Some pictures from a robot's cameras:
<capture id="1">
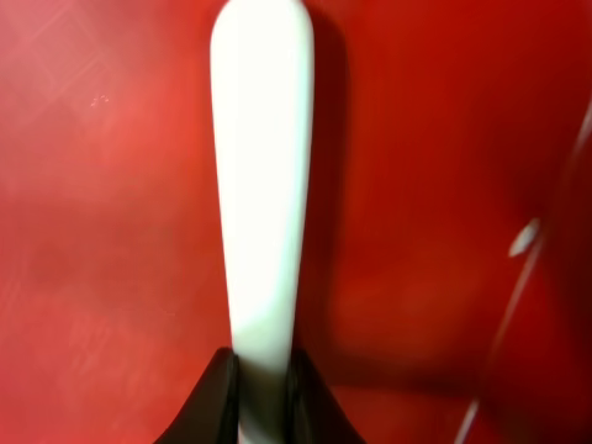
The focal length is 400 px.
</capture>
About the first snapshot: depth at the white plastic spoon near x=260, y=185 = 8.3cm
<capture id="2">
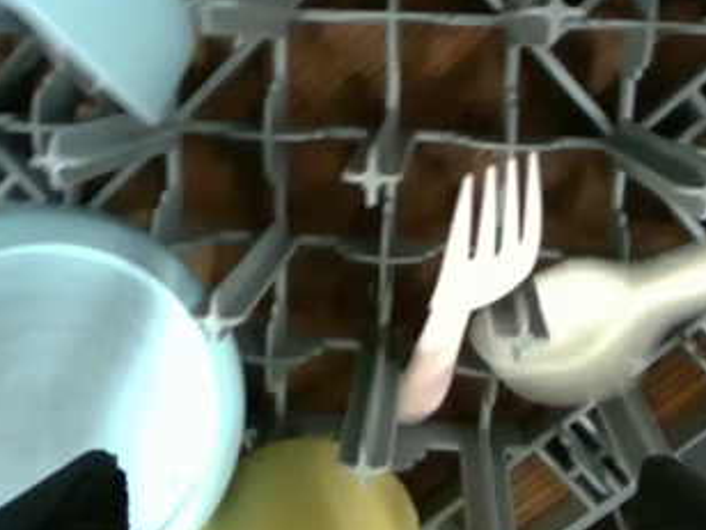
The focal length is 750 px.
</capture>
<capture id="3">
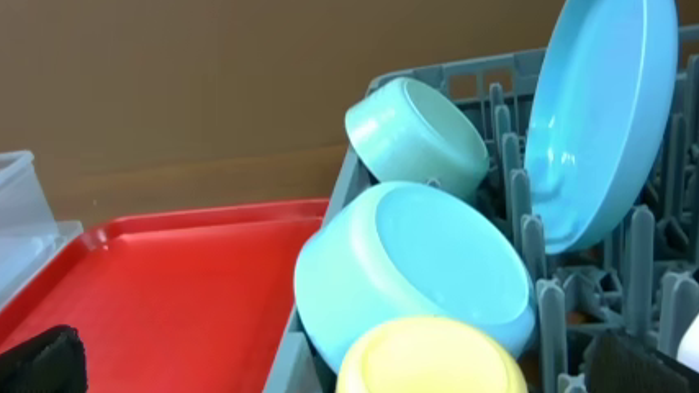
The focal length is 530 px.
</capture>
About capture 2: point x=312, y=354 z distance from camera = 27.2cm
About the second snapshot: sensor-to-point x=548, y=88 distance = 24.1cm
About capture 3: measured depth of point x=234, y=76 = 63.5cm
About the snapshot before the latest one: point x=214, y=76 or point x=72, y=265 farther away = point x=214, y=76
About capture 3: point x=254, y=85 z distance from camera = 63.8cm
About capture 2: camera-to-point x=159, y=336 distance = 19.5cm
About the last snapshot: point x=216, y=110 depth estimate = 66.1cm
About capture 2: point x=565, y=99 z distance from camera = 24.2cm
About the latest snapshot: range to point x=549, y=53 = 40.2cm
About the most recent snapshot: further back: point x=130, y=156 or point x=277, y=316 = point x=130, y=156
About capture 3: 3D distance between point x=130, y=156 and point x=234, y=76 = 20.0cm
